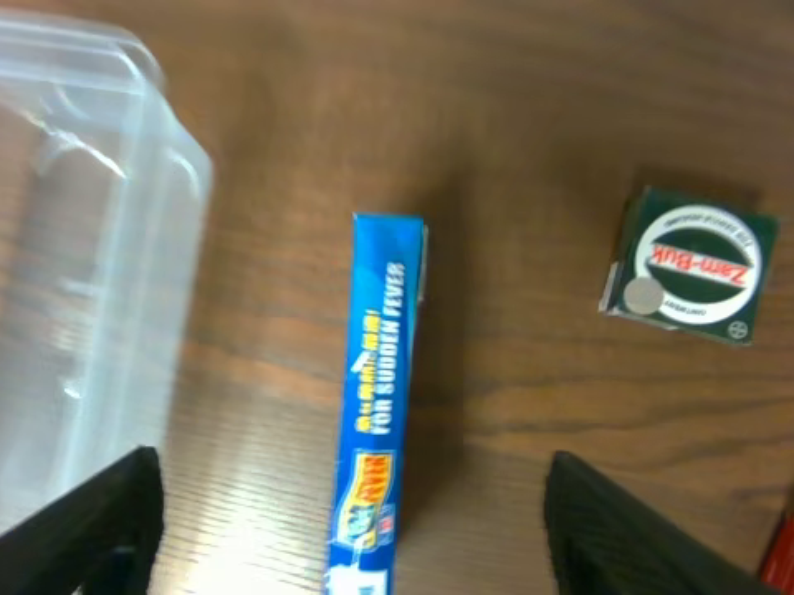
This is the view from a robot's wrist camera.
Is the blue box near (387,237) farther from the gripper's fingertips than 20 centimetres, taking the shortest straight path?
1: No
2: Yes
1: No
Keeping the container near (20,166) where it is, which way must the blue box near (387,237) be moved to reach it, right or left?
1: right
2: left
2: left
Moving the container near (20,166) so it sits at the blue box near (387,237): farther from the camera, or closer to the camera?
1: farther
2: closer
2: closer
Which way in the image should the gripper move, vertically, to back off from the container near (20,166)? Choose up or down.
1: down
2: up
1: down
